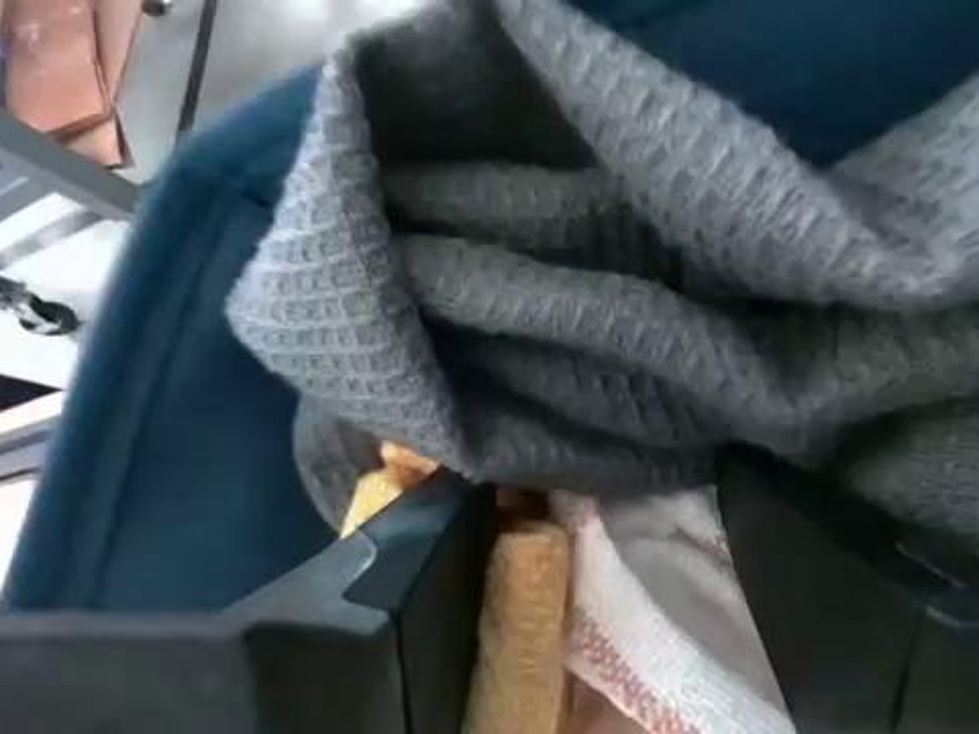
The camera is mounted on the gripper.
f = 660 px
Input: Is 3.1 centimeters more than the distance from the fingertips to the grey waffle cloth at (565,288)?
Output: No.
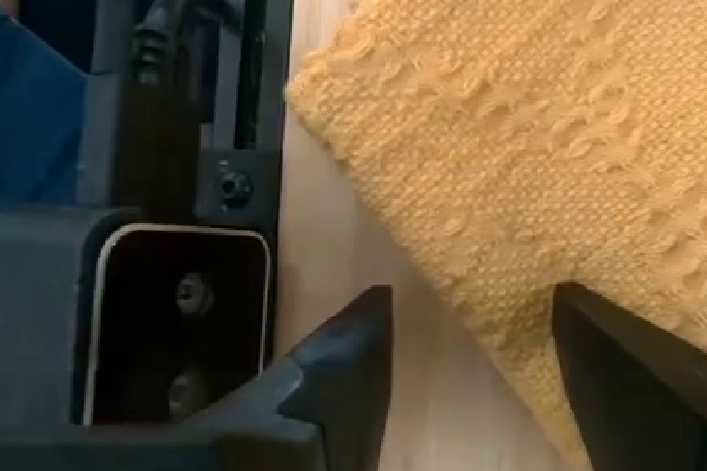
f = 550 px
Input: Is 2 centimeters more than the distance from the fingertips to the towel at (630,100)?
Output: No.
